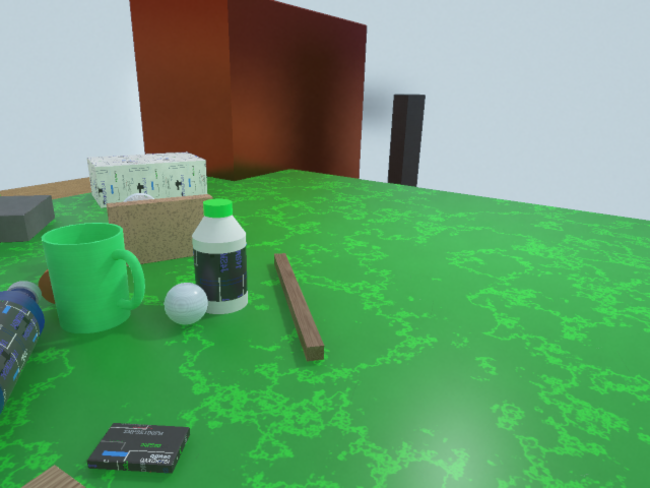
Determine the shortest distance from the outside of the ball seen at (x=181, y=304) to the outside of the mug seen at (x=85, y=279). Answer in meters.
0.020 meters.
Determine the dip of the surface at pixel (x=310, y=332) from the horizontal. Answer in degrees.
0 degrees.
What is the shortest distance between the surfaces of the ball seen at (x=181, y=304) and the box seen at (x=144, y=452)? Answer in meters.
0.138 meters.
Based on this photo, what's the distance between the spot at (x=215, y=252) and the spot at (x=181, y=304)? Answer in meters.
0.062 meters.
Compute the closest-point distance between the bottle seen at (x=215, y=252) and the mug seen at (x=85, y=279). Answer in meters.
0.056 meters.
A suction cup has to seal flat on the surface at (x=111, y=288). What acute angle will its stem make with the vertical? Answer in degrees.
89 degrees.
